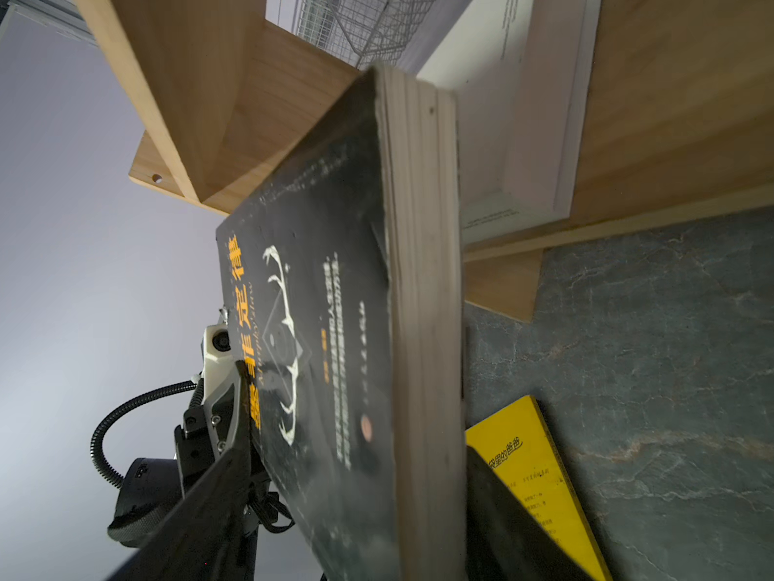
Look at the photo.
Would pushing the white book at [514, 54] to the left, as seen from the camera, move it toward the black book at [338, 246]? yes
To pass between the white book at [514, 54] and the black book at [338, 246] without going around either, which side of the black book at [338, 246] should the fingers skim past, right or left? right
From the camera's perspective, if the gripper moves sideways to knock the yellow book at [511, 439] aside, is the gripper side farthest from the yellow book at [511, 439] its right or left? left
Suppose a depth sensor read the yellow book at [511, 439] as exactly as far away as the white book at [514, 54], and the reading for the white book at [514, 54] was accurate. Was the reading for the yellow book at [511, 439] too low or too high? too low
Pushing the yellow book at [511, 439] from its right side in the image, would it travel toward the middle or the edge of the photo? the middle
